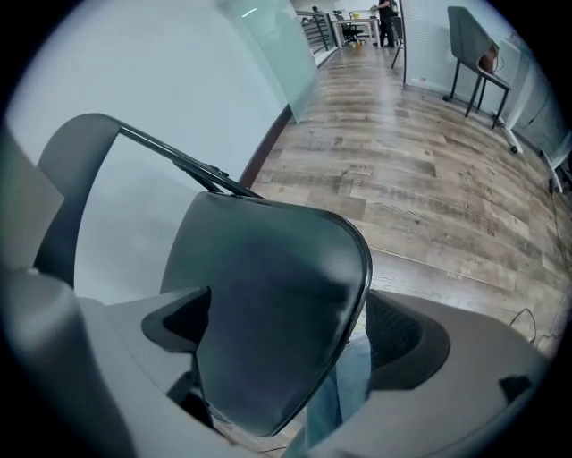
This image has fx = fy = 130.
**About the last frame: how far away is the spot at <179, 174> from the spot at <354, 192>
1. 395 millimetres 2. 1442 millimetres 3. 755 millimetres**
3.

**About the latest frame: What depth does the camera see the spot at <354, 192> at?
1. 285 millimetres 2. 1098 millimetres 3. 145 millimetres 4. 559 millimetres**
4.

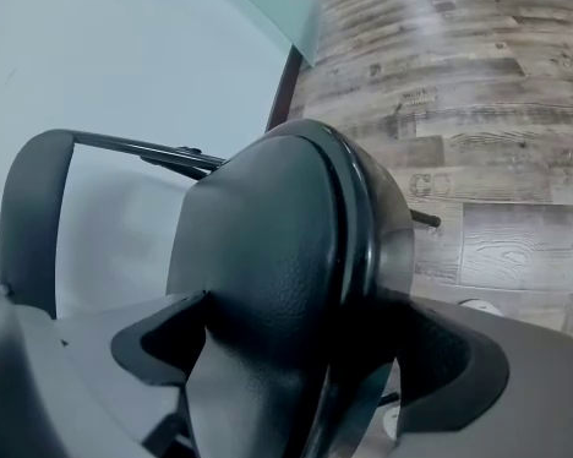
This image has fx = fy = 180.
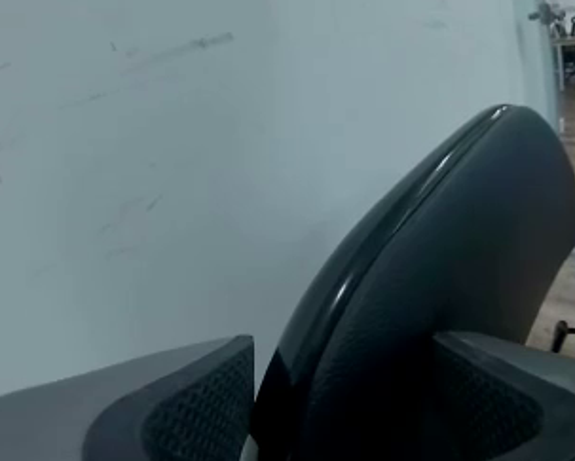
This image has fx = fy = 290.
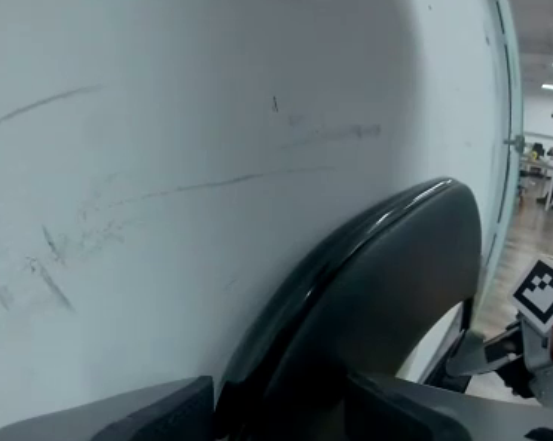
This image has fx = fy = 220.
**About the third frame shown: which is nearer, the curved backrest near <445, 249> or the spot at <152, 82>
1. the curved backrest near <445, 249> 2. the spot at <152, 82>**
1.

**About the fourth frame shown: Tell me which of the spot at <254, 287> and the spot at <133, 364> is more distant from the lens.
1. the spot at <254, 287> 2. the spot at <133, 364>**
1.

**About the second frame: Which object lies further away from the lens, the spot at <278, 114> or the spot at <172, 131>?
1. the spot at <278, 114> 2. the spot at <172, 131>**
1.

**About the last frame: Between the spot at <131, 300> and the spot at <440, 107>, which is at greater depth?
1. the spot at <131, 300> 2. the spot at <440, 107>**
2.

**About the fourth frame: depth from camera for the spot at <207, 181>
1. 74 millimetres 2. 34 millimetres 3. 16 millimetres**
1.

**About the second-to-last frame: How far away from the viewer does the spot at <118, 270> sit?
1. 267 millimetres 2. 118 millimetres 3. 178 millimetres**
3.

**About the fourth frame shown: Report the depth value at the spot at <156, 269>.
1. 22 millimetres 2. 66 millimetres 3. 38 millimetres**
2.

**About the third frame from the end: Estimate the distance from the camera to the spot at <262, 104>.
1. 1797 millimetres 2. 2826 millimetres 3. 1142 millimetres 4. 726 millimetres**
4.

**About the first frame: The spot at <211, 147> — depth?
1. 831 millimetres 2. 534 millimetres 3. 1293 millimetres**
2.

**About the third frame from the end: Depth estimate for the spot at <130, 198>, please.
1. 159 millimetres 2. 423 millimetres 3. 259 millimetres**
2.

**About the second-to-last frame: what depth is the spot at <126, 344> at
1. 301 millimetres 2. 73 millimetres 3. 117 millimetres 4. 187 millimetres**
4.

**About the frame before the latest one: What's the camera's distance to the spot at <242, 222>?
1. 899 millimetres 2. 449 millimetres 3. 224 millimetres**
3.

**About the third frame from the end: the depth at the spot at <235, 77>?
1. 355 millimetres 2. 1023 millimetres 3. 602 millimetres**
3.

